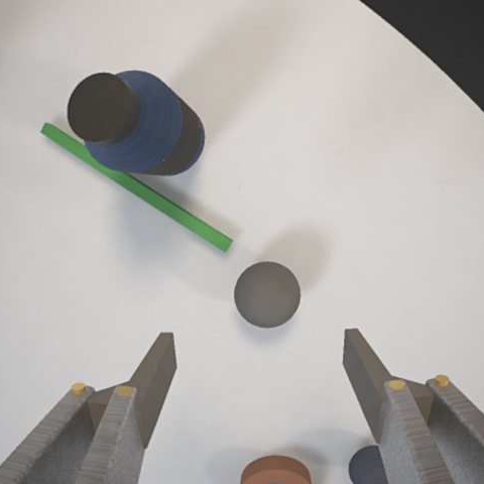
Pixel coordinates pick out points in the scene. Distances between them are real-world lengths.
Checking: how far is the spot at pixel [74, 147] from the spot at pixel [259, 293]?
~16.6 centimeters
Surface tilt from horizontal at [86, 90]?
~0 deg
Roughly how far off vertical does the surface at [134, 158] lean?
~30 deg
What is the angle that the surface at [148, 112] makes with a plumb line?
~30 deg
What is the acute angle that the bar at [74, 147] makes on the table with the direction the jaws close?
~33 deg
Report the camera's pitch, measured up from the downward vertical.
~9 deg
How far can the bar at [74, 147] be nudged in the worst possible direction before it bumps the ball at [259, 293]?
~1.8 centimeters
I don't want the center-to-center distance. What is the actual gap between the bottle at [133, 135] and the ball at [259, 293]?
~7.6 centimeters
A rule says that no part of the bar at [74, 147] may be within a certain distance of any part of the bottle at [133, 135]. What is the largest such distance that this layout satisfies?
~0.9 centimeters
